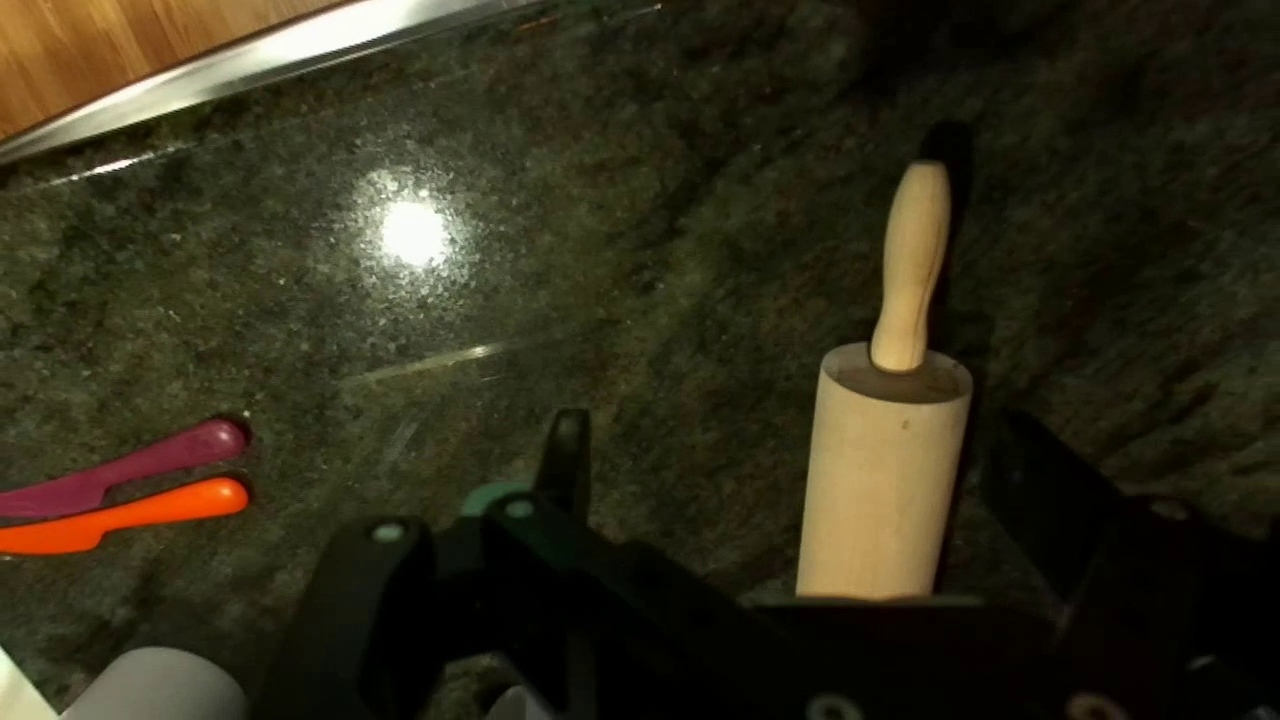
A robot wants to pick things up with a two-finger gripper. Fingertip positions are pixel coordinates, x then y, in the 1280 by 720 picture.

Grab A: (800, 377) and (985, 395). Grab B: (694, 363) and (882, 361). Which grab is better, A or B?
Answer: A

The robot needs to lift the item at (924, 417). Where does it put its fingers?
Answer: [[794, 392], [985, 402]]

